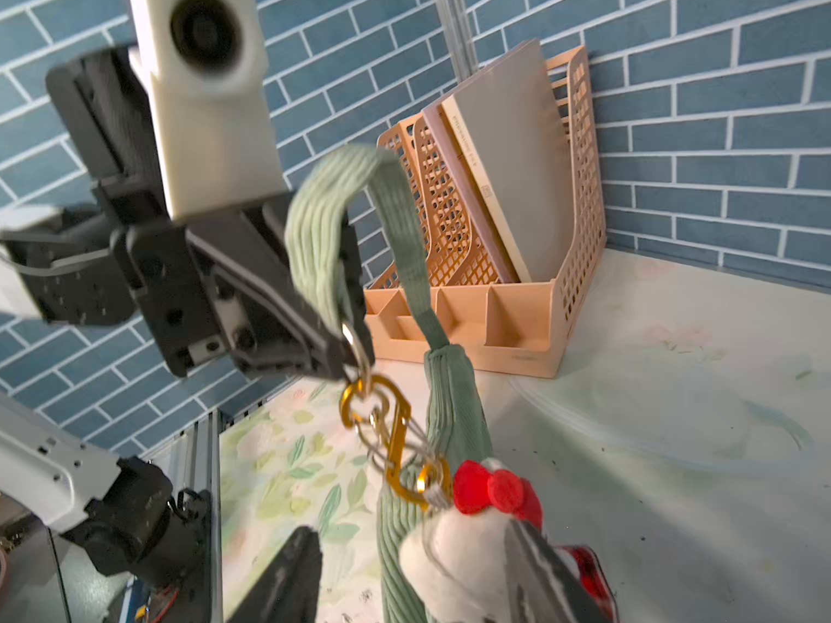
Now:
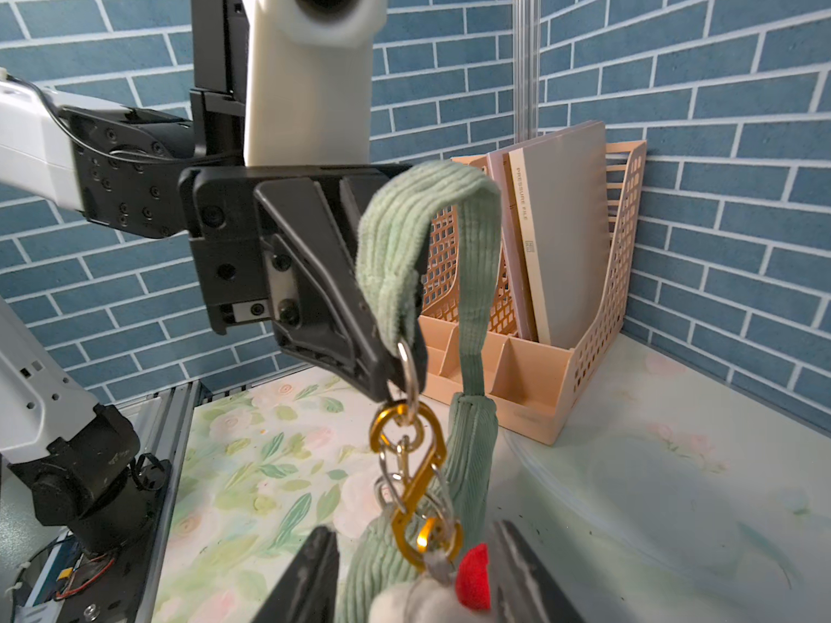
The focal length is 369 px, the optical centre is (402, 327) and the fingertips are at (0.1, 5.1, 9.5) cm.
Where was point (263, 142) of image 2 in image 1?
[183, 193]
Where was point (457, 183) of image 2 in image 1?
[356, 172]
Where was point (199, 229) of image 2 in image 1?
[140, 283]
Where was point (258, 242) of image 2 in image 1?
[199, 281]
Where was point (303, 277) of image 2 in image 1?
[248, 300]
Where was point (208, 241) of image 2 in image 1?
[153, 292]
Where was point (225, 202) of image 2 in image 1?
[159, 250]
